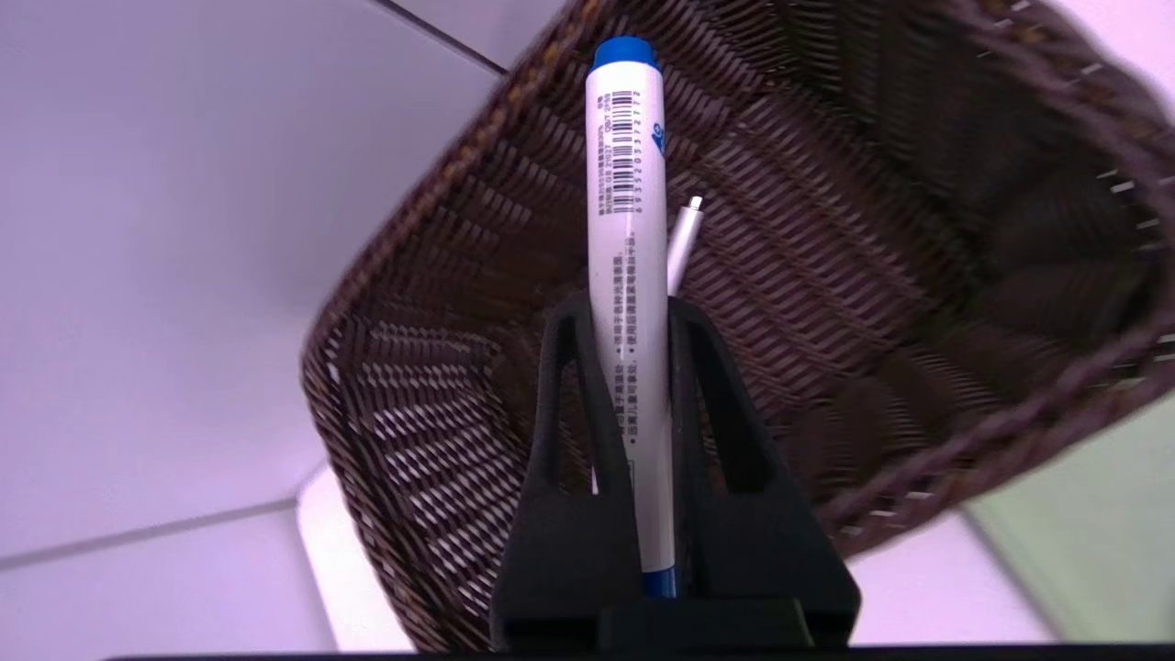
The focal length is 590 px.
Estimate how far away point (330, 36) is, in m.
0.185
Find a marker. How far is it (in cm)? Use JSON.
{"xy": [627, 229], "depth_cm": 11.3}
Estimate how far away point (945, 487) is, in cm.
14.7
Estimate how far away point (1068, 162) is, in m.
0.143
